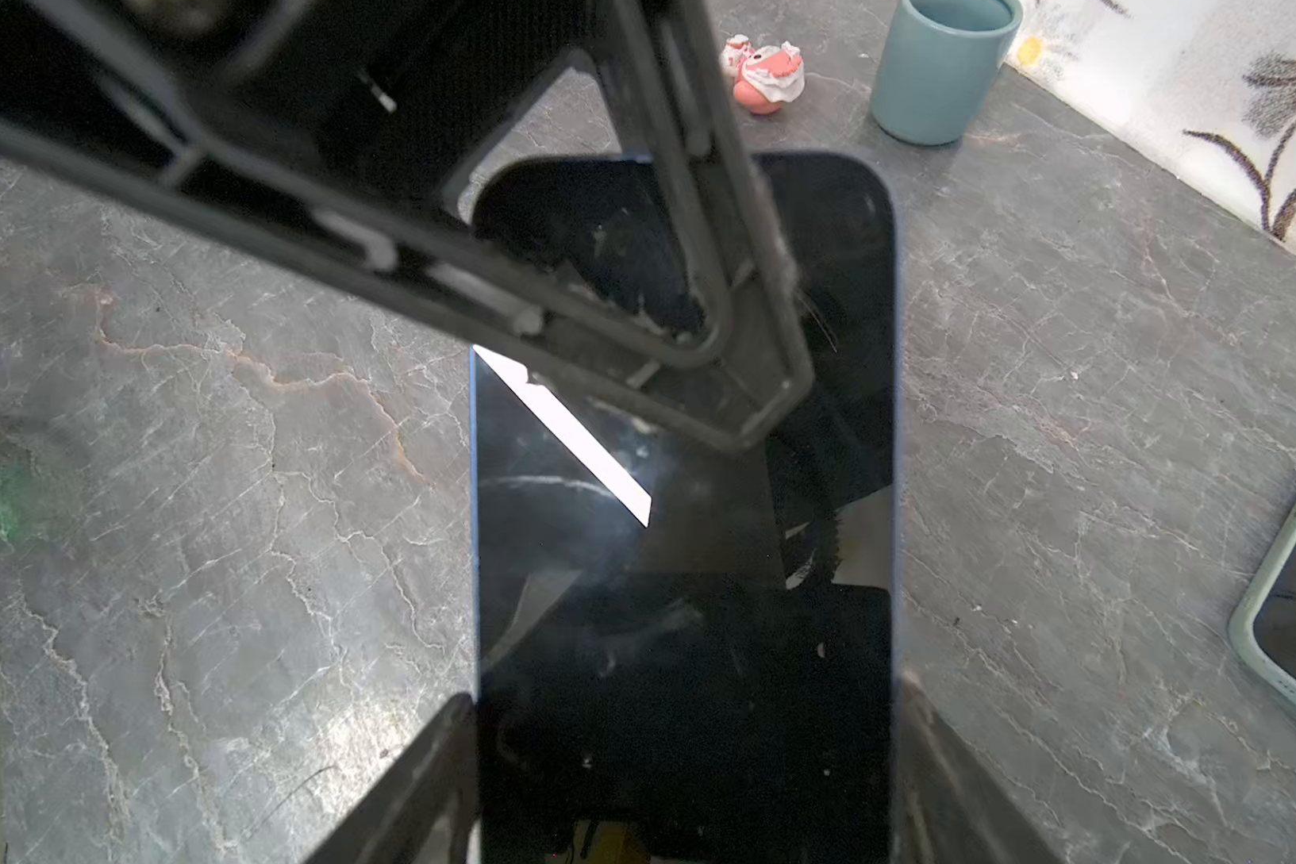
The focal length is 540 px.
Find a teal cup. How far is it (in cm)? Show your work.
Pixel: (963, 40)
Edge pixels: (886, 42), (996, 74)
Span in pixels = sqrt((996 - 886)^2 + (74 - 42)^2) = 115 px
True span ≈ 7.2 cm
Distance = focal length * true span / span in pixels = 540 * 7.2 / 115 = 33.8 cm
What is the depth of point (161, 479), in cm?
26.6
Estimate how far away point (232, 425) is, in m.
0.280
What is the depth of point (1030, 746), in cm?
21.7
